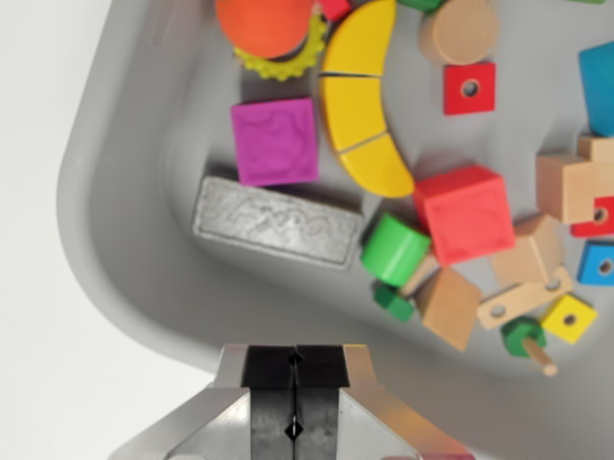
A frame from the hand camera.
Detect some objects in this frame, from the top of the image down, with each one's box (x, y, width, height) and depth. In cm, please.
yellow curved block: [321, 0, 75, 76]; 33.0 cm
orange ball: [216, 0, 98, 58]; 28.9 cm
wooden block: [419, 0, 80, 65]; 31.5 cm
red square with hole: [443, 62, 53, 53]; 36.6 cm
yellow curved block: [320, 77, 67, 75]; 34.4 cm
purple square block: [231, 98, 88, 88]; 32.7 cm
yellow curved block: [340, 133, 74, 65]; 36.2 cm
wooden block: [536, 153, 60, 70]; 34.9 cm
red cube block: [413, 165, 102, 101]; 34.7 cm
wooden block: [490, 214, 74, 71]; 38.1 cm
green cylinder block: [361, 214, 70, 74]; 37.0 cm
wooden block: [477, 265, 96, 65]; 42.9 cm
wooden block: [415, 268, 67, 83]; 40.1 cm
yellow square with hole: [540, 294, 58, 50]; 43.6 cm
green cylinder block: [501, 316, 46, 41]; 42.3 cm

